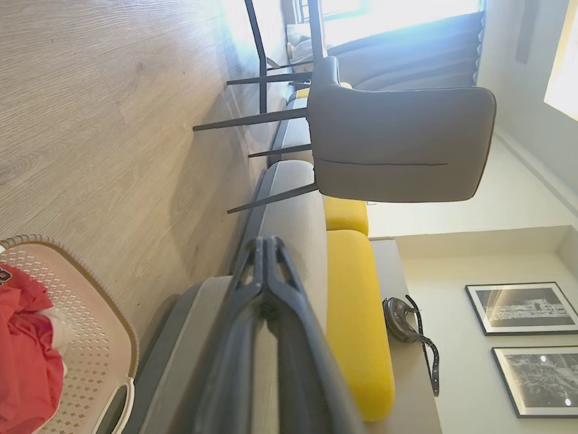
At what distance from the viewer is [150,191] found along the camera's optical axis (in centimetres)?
77.5

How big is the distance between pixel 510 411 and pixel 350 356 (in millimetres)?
1190

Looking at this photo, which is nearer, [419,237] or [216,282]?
[216,282]

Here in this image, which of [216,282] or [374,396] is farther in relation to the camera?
[374,396]

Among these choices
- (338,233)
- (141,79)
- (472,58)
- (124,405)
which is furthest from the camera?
(472,58)

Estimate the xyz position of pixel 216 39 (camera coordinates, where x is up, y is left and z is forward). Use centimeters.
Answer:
(83.1, 33.9, 132.0)

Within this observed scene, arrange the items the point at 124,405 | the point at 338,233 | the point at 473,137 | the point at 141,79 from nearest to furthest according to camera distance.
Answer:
1. the point at 124,405
2. the point at 141,79
3. the point at 473,137
4. the point at 338,233

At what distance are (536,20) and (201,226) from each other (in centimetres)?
383.7

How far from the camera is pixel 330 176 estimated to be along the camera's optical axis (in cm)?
111.5

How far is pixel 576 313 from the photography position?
226.1 centimetres

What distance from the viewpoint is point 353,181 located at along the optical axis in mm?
1093

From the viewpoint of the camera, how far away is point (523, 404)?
184.2 cm

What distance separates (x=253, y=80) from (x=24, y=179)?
1.151 metres

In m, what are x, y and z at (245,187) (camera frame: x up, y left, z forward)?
(0.157, 0.231, 1.551)

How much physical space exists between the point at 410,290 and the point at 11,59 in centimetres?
274.6

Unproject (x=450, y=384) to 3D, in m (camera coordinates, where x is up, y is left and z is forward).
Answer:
(-1.111, -1.067, 1.997)

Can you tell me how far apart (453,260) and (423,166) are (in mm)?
2150

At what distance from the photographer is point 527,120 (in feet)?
10.533

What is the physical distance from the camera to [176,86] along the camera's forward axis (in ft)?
3.113

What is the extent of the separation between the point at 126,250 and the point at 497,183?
3335 mm

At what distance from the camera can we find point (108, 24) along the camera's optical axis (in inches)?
25.91

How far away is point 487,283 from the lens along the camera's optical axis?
254.5 cm
